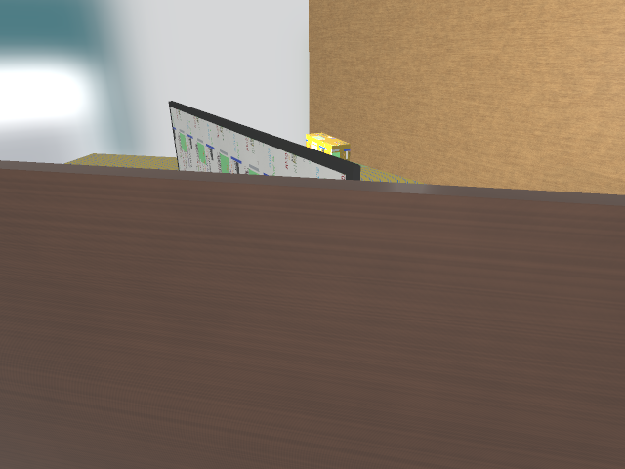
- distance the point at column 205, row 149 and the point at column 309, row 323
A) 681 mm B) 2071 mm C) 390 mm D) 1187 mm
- C) 390 mm
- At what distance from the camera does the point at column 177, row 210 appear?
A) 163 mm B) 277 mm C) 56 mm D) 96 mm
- B) 277 mm
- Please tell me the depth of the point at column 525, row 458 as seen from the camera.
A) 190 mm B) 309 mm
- B) 309 mm
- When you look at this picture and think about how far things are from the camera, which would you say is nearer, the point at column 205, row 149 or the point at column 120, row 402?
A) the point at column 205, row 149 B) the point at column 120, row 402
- B) the point at column 120, row 402
